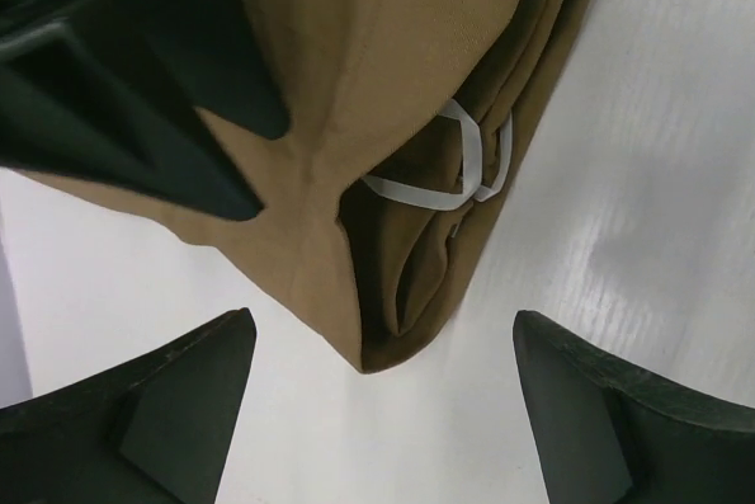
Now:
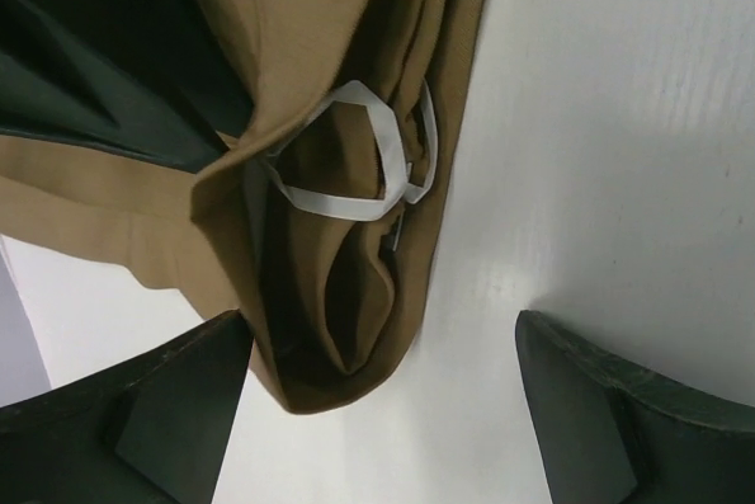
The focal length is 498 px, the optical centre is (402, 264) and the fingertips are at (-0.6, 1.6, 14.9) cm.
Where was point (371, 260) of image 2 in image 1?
[438, 243]
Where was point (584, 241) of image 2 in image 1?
[615, 248]
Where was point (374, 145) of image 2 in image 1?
[460, 151]
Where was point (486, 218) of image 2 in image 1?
[535, 219]
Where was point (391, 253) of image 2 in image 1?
[450, 239]
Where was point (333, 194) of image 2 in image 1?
[418, 186]
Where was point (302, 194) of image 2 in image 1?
[391, 185]
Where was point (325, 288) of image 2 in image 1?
[404, 265]
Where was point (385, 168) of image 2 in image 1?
[464, 170]
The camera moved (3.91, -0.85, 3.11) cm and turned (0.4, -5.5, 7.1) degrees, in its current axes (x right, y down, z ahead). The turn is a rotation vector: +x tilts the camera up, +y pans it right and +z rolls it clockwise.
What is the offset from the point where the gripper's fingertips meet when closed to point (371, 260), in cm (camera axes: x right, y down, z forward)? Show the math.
Same point in image 1: (438, 243)
Lens distortion: small
With the camera's turn undone = (438, 243) rotated by (-0.4, 5.5, -7.1) degrees = (484, 239)
Parallax in x = 484 - 371 = 113 px
Pixels from centre = 484 - 402 = 82 px
Depth = (focal length · move right - pixels from centre · move ahead) / parallax = (498 · 3.91 - 82 · 3.11) / 113 = (1947.18 - 255.02) / 113 = 1692.16 / 113 = 15.0 cm
Right of the camera = (x - centre x) · depth / focal length = (371 - 402) · 15.0 / 498 = -0.9 cm
Down from the camera = (y - centre y) · depth / focal length = (260 - 264) · 15.0 / 498 = -0.1 cm
From the fingertips = (right, down, depth) - fingertips = (-0.9, -0.1, 15.0) - (-0.6, 1.6, 14.9) = (-0.3, -1.7, 0.1) cm
If I closed now, would that point be between the fingertips? maybe
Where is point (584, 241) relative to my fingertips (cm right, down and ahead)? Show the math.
Same point in image 1: (615, 248)
Lens distortion: small
With the camera's turn undone = (615, 248) rotated by (-0.4, 5.5, -7.1) degrees = (670, 220)
Parallax in x = 670 - 584 = 86 px
Pixels from centre = 670 - 402 = 268 px
Depth = (focal length · move right - pixels from centre · move ahead) / parallax = (498 · 3.91 - 268 · 3.11) / 86 = (1947.18 - 833.48) / 86 = 1113.7 / 86 = 13.0 cm
Right of the camera = (x - centre x) · depth / focal length = (584 - 402) · 13.0 / 498 = 4.8 cm
Down from the camera = (y - centre y) · depth / focal length = (241 - 264) · 13.0 / 498 = -0.6 cm
From the fingertips = (right, down, depth) - fingertips = (4.8, -0.6, 13.0) - (-0.6, 1.6, 14.9) = (5.4, -2.2, -1.9) cm
If I closed now, would that point be between the fingertips? no
